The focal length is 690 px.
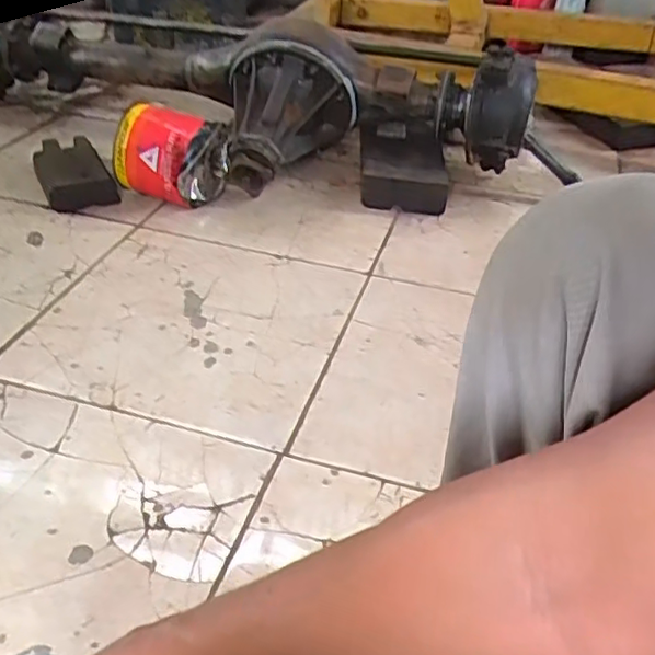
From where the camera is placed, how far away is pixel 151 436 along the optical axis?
2.534 ft

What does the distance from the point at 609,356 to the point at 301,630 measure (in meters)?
0.159

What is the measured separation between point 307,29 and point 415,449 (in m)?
0.712

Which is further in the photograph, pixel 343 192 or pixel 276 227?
pixel 343 192

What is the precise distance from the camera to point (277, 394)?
84.3 cm

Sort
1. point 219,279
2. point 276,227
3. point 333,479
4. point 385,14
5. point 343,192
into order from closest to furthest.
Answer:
point 333,479 < point 219,279 < point 276,227 < point 343,192 < point 385,14

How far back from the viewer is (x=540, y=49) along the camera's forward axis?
5.337ft

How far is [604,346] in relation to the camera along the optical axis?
0.244 m

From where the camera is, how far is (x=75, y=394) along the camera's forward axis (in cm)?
82.2

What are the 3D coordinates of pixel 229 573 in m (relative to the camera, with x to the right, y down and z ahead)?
(-0.091, 0.229, 0.647)

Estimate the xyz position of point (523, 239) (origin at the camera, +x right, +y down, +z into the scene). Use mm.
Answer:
(78, -35, 277)

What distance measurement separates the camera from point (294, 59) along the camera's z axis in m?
1.138

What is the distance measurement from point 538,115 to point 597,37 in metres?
0.353

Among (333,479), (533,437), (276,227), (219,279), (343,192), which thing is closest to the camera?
(533,437)

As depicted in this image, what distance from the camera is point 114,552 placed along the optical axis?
2.143 feet

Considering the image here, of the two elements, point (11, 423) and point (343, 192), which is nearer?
point (11, 423)

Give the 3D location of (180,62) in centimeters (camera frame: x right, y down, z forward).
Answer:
(-26.8, -48.2, 126.5)

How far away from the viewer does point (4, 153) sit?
4.235 ft

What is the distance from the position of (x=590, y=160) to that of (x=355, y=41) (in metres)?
0.588

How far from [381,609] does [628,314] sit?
138mm

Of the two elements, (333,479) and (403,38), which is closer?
(333,479)

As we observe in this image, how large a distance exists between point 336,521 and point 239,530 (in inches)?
3.86

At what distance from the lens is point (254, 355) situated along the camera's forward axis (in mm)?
897
